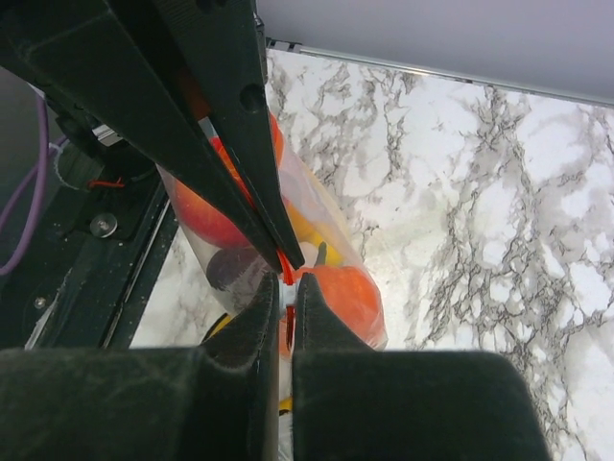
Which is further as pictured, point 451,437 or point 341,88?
point 341,88

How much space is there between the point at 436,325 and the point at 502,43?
15.77 inches

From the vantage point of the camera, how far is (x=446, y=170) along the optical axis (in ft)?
1.508

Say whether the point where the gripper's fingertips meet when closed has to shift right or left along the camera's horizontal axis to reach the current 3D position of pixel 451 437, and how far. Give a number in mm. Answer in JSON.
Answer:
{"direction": "right", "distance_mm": 17}

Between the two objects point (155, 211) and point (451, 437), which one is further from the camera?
point (155, 211)

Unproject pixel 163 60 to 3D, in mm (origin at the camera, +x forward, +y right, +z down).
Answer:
(96, -38, -44)

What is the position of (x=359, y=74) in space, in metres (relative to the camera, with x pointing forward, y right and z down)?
(0.525, 0.070, -0.221)

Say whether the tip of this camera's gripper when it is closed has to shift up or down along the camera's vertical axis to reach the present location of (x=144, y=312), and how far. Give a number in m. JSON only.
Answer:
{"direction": "down", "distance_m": 0.063}

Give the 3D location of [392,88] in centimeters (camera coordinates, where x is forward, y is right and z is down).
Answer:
(51.4, 11.4, -19.7)

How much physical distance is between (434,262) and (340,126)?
21.0 cm

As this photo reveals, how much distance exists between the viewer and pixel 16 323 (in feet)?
1.247

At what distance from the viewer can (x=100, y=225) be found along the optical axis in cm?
42.1

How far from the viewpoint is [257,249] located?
152 mm

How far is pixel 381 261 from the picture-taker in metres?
0.412

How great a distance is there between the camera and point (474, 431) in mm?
29

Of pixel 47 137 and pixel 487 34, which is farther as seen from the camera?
pixel 487 34

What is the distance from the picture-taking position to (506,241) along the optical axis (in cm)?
42.1

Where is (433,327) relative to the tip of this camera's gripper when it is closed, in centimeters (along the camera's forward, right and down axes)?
(23.3, 13.2, 7.6)

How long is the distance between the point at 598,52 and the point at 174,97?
0.609 metres

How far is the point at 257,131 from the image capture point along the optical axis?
121 mm

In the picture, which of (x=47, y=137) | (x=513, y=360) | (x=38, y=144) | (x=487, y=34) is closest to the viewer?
(x=47, y=137)

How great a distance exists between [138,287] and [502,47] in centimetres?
56.2

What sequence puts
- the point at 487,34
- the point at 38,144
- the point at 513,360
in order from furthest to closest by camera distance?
the point at 487,34
the point at 38,144
the point at 513,360

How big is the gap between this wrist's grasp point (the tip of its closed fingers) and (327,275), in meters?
0.070

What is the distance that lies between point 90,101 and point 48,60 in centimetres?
1.3

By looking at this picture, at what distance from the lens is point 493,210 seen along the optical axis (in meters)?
0.437
